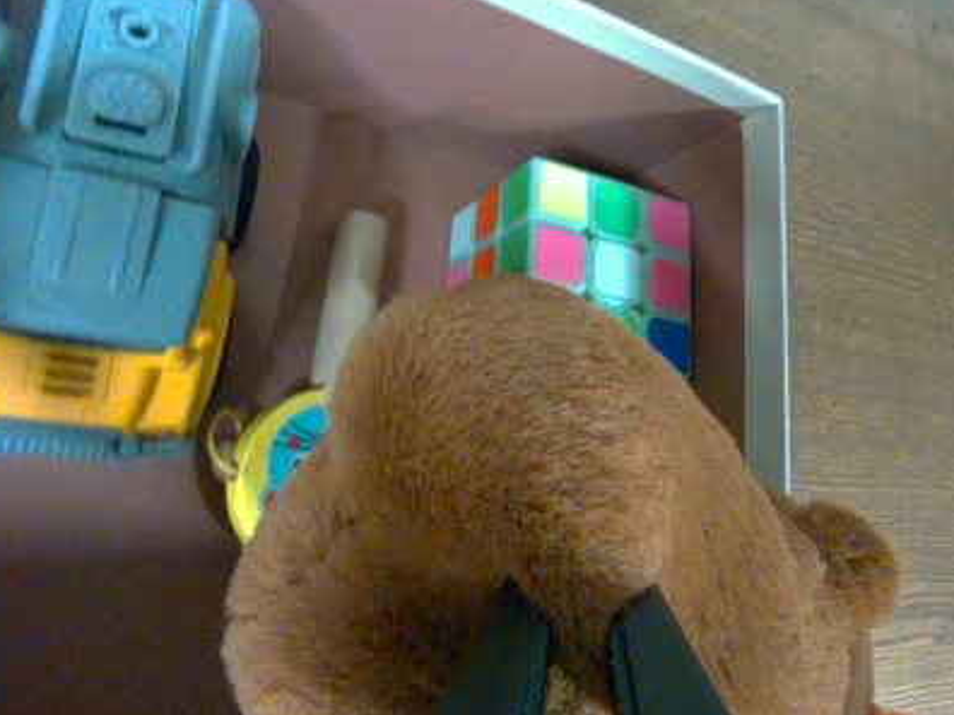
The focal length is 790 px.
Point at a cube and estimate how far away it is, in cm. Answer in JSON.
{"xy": [567, 227], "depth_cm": 21.7}
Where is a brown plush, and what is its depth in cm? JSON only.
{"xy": [523, 461], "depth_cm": 9.2}
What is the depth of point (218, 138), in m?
0.162
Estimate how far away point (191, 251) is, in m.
0.155
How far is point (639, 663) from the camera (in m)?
0.068
